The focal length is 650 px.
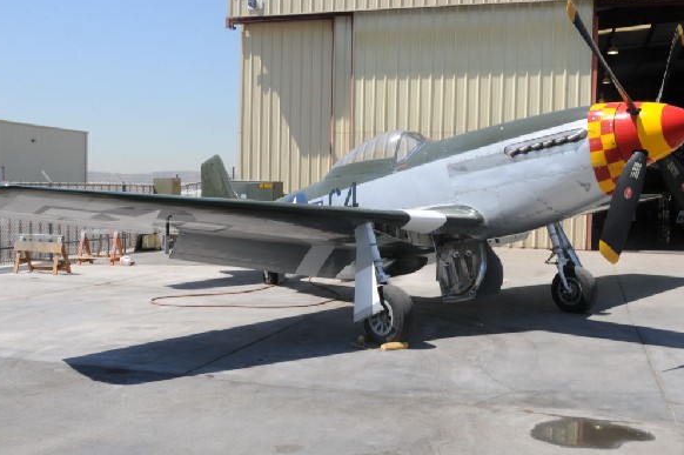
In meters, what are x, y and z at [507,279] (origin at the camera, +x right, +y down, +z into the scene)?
(3.03, 0.95, 11.96)

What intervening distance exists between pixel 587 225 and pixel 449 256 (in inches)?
417

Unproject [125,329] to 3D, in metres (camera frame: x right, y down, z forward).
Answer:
(-2.49, 1.17, 7.49)

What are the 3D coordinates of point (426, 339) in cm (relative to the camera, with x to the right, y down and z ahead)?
(90, 119, 698)

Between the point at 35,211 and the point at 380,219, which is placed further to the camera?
the point at 380,219

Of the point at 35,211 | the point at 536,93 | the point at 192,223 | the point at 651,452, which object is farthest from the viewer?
the point at 536,93

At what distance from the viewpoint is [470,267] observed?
7.58 meters

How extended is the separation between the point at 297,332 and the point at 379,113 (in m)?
12.1

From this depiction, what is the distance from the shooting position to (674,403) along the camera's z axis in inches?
184

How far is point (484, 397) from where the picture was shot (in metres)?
4.86

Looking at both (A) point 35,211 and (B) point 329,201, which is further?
(B) point 329,201

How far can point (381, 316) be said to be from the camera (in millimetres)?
6577

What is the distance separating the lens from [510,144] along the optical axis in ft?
22.2

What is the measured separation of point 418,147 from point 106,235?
13.5m

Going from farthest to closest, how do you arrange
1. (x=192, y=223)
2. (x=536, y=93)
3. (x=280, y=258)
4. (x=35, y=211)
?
(x=536, y=93)
(x=280, y=258)
(x=192, y=223)
(x=35, y=211)

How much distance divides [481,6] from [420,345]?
44.0ft

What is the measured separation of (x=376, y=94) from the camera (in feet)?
60.8

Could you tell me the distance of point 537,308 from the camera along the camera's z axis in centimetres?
892

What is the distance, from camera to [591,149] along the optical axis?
6.16 metres

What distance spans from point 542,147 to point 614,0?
12.2 m

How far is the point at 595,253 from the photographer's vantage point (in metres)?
16.9

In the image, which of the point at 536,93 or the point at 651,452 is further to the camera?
the point at 536,93

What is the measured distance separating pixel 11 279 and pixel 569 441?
36.2 feet
